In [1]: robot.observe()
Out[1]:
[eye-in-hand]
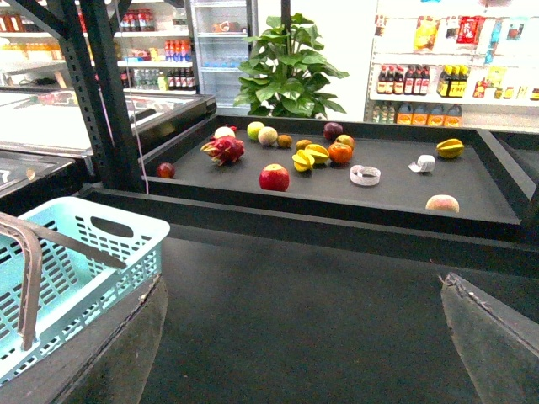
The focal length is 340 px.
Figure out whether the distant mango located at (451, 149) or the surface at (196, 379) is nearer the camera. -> surface at (196, 379)
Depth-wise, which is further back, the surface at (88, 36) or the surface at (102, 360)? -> surface at (88, 36)
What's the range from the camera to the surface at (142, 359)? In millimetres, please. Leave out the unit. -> 84
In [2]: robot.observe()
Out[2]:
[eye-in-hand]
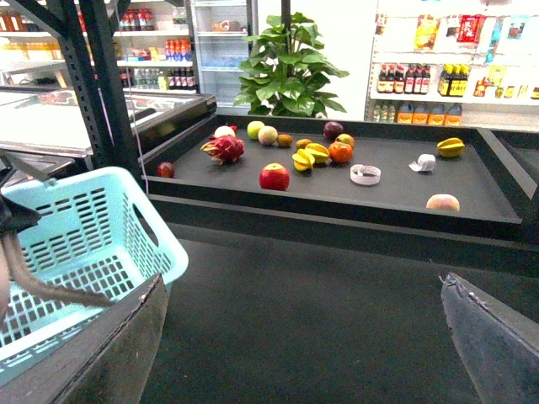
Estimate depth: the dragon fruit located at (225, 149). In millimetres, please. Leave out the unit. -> 1201
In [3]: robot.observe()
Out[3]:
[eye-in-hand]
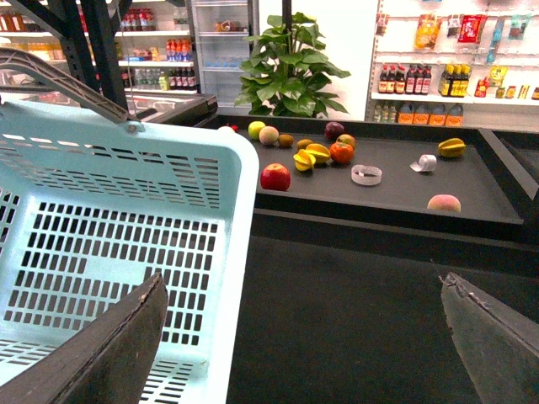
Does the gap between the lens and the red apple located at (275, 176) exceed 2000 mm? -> No
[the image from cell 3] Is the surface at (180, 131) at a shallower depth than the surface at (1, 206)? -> Yes
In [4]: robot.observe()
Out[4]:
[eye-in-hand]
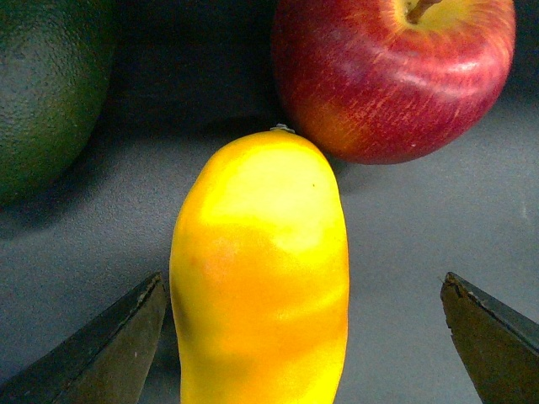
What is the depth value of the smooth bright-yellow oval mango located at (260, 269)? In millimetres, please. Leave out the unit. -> 88
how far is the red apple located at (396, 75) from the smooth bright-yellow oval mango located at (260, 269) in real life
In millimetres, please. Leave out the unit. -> 60
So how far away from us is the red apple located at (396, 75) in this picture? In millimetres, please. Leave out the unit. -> 84
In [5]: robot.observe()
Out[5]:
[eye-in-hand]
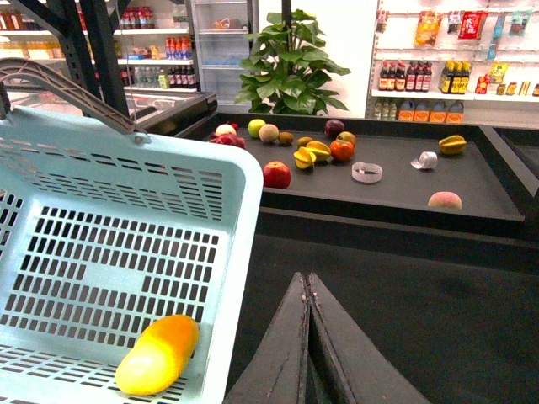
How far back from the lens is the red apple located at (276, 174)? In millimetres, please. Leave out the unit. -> 1013
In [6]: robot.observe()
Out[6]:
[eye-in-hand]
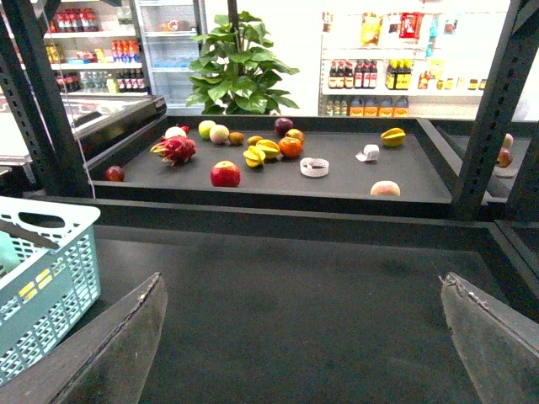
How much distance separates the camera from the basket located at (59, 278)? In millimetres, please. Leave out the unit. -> 533
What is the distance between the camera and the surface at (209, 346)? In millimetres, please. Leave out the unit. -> 578
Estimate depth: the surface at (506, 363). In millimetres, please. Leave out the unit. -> 75
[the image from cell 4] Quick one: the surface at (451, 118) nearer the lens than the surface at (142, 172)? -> Yes
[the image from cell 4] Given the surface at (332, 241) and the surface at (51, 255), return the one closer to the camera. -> surface at (332, 241)
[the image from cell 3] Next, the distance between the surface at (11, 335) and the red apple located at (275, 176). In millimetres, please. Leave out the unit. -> 737
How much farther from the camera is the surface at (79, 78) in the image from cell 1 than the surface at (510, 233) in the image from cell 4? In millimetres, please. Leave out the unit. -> 637
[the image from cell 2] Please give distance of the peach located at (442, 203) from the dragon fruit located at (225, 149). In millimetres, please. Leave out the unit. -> 721
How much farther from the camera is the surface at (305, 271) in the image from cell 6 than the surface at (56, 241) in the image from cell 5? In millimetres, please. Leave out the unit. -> 240
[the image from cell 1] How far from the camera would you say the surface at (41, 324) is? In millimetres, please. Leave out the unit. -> 392
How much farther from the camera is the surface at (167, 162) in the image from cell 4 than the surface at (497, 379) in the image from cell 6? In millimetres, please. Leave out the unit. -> 58
